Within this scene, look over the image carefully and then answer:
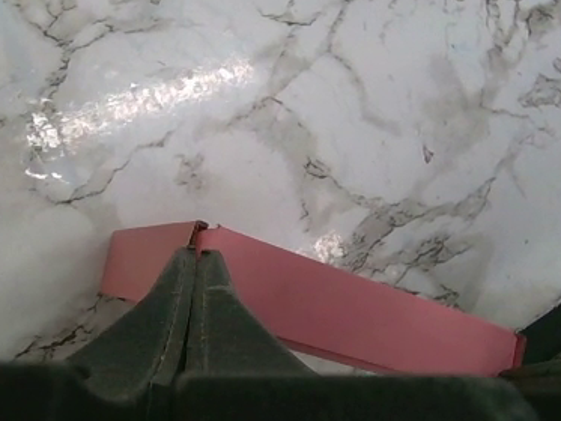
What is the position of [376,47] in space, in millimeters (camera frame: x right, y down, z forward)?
(47, -81, 295)

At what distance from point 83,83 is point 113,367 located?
0.554 feet

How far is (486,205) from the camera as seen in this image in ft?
1.066

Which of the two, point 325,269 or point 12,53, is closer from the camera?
point 325,269

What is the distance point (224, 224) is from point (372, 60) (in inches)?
4.53

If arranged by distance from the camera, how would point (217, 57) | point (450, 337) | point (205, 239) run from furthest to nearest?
1. point (217, 57)
2. point (450, 337)
3. point (205, 239)

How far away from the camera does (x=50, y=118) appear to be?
21.2 cm

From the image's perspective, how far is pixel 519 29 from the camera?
0.351 metres

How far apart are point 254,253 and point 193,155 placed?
0.093 meters

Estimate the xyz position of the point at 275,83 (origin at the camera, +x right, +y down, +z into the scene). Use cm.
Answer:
(-0.2, -5.7, 26.4)

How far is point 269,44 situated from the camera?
26.4cm

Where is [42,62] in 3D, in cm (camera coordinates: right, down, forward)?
(-8.9, -5.6, 21.2)

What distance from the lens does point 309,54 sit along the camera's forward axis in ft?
0.900

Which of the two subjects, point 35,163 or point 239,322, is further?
point 35,163

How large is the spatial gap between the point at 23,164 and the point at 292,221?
11.6 centimetres

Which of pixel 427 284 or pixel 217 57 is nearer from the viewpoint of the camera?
pixel 217 57

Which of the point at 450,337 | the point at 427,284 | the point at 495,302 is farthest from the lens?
the point at 495,302

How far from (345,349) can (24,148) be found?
0.435 feet

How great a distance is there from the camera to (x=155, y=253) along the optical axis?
0.175 meters

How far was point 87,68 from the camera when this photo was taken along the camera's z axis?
22.1 centimetres

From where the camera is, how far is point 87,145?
0.219m

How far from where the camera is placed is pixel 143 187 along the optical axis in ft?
0.752

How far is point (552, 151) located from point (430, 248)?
0.113 m
